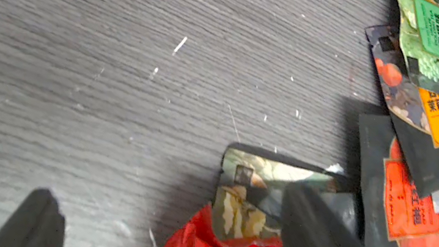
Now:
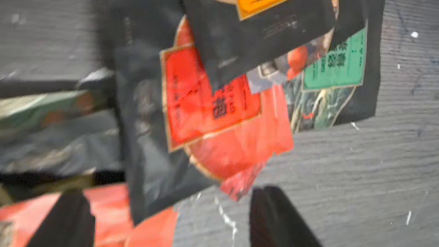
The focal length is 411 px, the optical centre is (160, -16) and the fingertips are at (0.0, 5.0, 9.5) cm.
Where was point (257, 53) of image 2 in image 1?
out of view
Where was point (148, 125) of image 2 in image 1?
[376, 213]
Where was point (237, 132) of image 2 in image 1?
[427, 242]
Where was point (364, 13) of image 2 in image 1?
out of view
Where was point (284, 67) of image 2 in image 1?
out of view
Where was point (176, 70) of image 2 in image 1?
[391, 176]
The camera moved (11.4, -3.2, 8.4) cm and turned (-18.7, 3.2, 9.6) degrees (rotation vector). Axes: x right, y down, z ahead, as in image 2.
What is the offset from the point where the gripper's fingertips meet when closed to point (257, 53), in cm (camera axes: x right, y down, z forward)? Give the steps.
In image 1: out of view, so can't triangulate
Depth ~ 17.3 cm
Right of the camera ~ 4.1 cm
Down from the camera ~ 2.7 cm
Offset = (right, down, depth) - fingertips = (4.1, 2.7, 17.3) - (0.0, 5.0, 9.5) = (4.1, -2.3, 7.8) cm
Is that point where the fingertips would close? no
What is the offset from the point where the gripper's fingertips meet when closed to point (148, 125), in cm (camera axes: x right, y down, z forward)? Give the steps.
In image 1: (376, 213)
Lens distortion: small
With the camera's turn undone = (376, 213) rotated by (18.7, -3.2, -9.6) degrees = (348, 25)
Disparity in x = 348 - 148 = 200 px
Pixels from centre = 348 - 160 = 188 px
Depth = (focal length * move right - pixels from centre * move ahead) / disparity = (411 * 11.4 - 188 * 8.4) / 200 = (4685.4 - 1579.2) / 200 = 3106.2 / 200 = 15.5 cm
Right of the camera ~ -0.4 cm
Down from the camera ~ 5.0 cm
Offset = (right, down, depth) - fingertips = (-0.4, 5.0, 15.5) - (0.0, 5.0, 9.5) = (-0.4, 0.0, 6.0) cm
Is that point where the fingertips would close? no
